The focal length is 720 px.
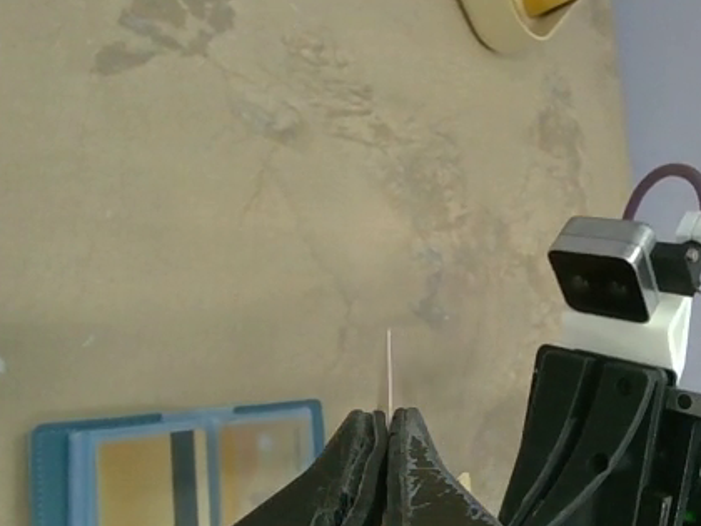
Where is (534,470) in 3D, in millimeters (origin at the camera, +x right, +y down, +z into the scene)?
(74, 82, 275)

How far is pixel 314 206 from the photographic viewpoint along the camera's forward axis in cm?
42.7

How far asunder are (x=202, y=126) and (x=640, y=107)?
55.3cm

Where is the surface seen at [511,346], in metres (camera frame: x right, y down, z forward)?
(0.126, 0.065, 0.547)

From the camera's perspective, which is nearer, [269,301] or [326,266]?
[269,301]

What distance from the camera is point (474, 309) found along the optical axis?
0.522 m

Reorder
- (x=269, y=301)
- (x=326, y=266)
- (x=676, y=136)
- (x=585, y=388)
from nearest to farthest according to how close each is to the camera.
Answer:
(x=585, y=388)
(x=269, y=301)
(x=326, y=266)
(x=676, y=136)

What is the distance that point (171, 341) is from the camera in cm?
35.2

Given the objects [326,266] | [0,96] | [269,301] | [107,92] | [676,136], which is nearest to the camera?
[0,96]

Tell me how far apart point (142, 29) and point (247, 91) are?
0.063 m

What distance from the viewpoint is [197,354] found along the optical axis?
36.0 centimetres

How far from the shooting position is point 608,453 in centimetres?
26.7

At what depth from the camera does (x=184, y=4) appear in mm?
386

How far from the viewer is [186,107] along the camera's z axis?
377mm

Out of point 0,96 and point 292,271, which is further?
point 292,271

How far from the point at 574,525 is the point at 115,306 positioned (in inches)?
8.65

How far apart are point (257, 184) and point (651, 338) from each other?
0.725 feet

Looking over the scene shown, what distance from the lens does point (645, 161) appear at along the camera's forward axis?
754mm

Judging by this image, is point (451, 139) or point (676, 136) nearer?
point (451, 139)

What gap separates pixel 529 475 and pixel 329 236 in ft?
0.667

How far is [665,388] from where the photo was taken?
0.278 metres

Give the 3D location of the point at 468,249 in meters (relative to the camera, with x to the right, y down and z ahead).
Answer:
(0.088, -0.010, 0.527)

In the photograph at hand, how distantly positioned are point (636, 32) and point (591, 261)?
580 millimetres
